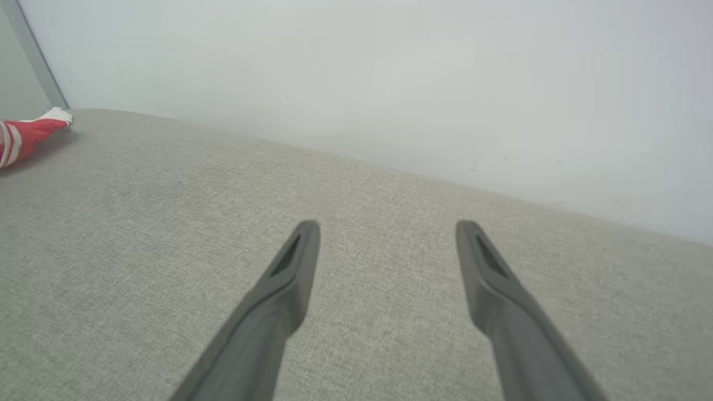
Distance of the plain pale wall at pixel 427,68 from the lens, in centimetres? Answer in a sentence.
From where the picture was taken, the plain pale wall at pixel 427,68 is about 45.8 cm away.
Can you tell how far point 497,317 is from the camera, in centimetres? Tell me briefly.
The distance between the lens and point 497,317 is 7.7 cm.
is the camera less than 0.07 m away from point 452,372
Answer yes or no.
no
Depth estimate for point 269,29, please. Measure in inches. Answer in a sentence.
In this image, the depth of point 269,29 is roughly 20.9 in.
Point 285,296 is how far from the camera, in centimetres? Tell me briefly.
Point 285,296 appears at a camera distance of 7.9 cm.
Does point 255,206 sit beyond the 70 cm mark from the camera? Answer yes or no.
no
